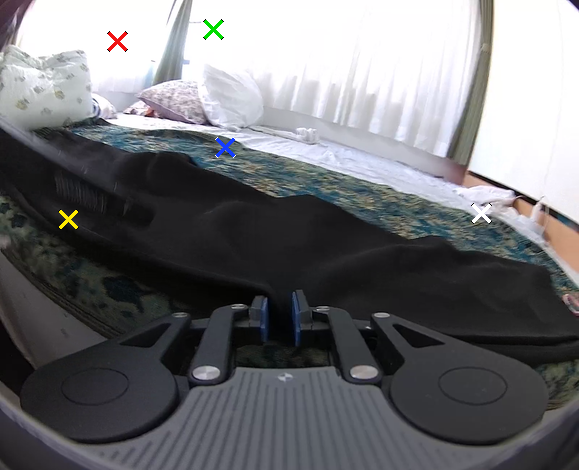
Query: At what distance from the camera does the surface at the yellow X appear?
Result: 16.4 cm
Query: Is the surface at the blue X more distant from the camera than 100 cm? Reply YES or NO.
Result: NO
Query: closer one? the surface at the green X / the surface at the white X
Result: the surface at the white X
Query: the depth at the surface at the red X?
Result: 121.2 cm
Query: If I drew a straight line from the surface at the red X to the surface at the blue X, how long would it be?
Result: 154.9 cm
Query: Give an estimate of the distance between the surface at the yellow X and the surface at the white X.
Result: 97.0 cm
